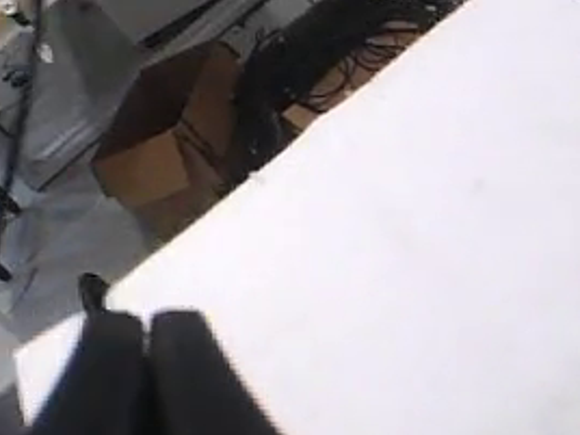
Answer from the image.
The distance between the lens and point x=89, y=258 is 2.66m.
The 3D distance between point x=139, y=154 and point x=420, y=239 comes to 1.66m.
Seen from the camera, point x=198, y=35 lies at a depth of 3.21m.
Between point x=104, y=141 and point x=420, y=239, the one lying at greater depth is point x=104, y=141.
